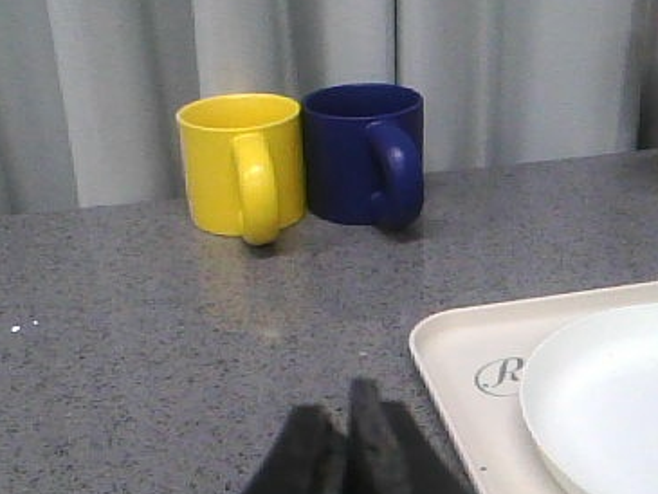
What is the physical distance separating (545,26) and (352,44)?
0.502ft

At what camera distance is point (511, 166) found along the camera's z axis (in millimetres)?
731

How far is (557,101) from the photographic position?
72.0 centimetres

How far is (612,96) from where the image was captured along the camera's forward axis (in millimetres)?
718

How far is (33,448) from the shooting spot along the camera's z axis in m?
0.425

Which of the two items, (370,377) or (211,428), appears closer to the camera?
(211,428)

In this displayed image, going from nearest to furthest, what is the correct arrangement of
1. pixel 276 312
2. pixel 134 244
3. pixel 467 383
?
pixel 467 383
pixel 276 312
pixel 134 244

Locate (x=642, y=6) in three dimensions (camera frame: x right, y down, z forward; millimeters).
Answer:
(245, -188, 692)

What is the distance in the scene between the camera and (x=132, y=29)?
65.9 cm

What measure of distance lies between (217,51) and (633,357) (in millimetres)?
378

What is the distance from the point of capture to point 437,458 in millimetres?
98

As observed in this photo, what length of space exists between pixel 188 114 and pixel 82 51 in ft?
0.295

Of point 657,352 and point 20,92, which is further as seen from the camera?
point 20,92

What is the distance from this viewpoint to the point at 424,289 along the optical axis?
1.792 ft

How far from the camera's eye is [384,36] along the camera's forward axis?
67.7 centimetres

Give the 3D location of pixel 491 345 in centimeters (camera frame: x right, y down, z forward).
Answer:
(8.8, 5.4, 47.9)

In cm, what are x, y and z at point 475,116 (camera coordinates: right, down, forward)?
(11.9, -10.7, 72.3)

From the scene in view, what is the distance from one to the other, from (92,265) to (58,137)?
0.475 feet

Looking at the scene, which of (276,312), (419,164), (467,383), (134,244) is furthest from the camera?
(134,244)

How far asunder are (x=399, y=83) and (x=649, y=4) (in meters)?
0.206

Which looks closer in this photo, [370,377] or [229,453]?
[229,453]

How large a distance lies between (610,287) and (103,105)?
0.387 metres

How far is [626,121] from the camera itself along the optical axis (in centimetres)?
73.2
